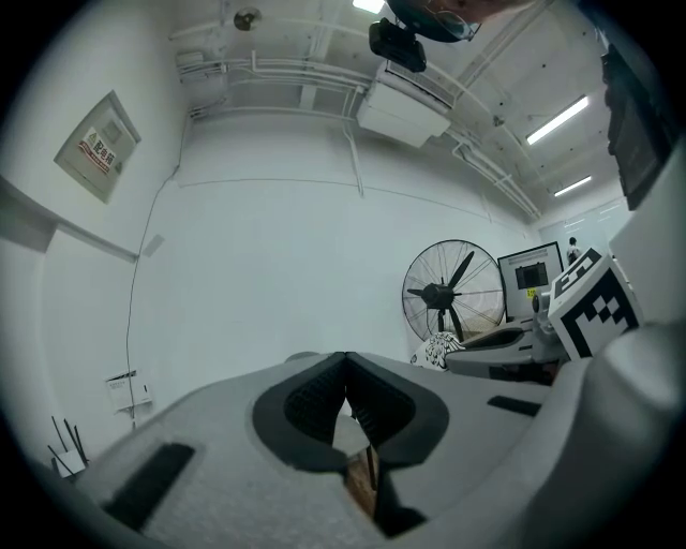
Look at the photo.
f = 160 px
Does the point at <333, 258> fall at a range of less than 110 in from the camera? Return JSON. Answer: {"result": true}
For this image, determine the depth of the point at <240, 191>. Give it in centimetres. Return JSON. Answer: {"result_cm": 113.7}
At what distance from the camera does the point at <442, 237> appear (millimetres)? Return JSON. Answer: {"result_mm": 1710}
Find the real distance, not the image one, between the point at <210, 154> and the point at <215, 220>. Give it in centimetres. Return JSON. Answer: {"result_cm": 81.7}
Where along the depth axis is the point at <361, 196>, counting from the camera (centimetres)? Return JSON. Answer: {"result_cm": 147.4}
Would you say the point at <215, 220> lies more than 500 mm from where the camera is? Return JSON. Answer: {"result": true}
